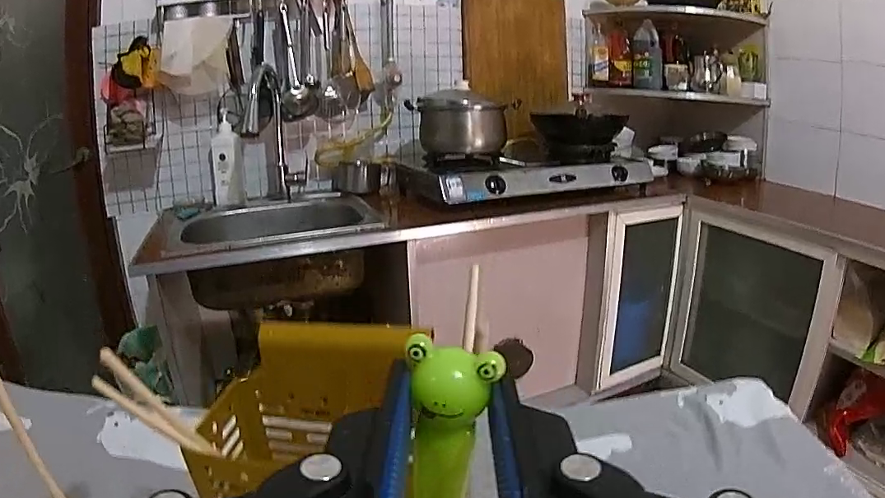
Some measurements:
### For a two-finger grasp, how wide is the pot at [456, 120]? Tell me briefly.
0.227 m or so.

### How do the pot at [456, 120] and the grey cloth at [722, 451] compare, which is closer to the camera? Tell me briefly.
The grey cloth is closer to the camera.

### Estimate depth: the yellow basket at [319, 373]. Tell me briefly.
Depth: 0.286 m.

